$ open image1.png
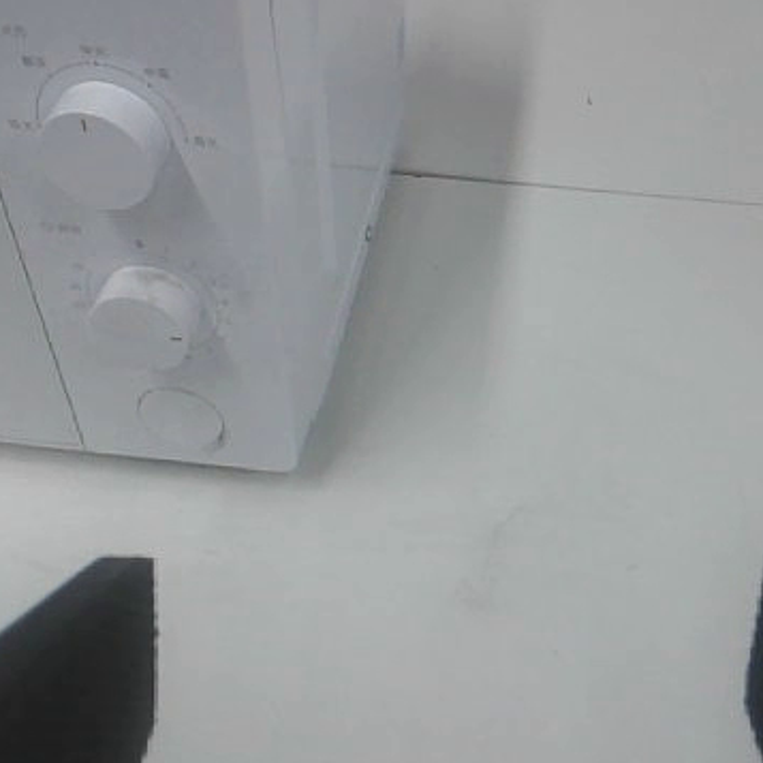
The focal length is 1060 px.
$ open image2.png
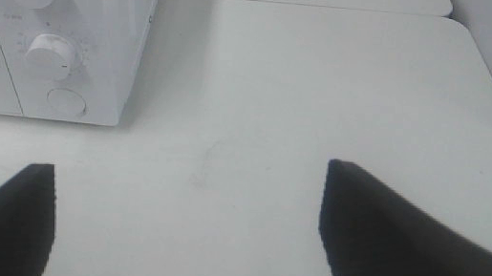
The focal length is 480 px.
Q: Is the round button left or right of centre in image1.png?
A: left
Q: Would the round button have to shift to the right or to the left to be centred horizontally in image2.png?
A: right
